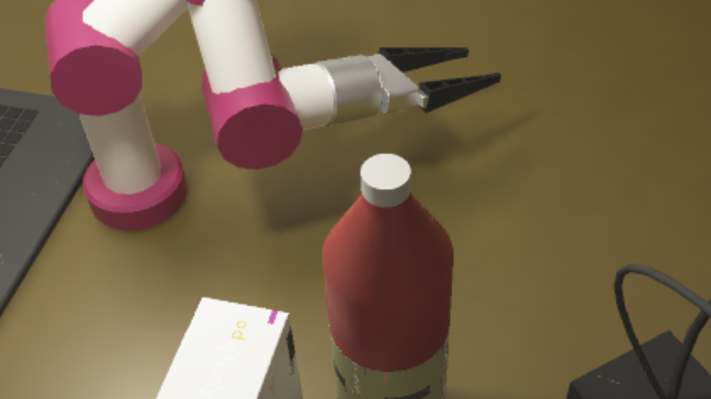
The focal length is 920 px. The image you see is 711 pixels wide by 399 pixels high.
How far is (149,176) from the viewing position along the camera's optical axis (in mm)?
931

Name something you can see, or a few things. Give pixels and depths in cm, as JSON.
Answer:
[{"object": "bottle", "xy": [390, 318], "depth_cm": 59.3}]

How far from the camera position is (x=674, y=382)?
651 millimetres

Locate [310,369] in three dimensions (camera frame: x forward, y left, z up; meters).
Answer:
(0.825, 0.040, -0.153)

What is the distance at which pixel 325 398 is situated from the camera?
80.4 cm

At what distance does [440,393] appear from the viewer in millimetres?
704

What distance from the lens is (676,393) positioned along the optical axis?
2.143 ft

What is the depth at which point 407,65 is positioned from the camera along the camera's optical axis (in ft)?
3.150

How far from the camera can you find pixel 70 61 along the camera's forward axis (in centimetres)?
79.0

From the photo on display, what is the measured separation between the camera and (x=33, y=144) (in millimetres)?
1022
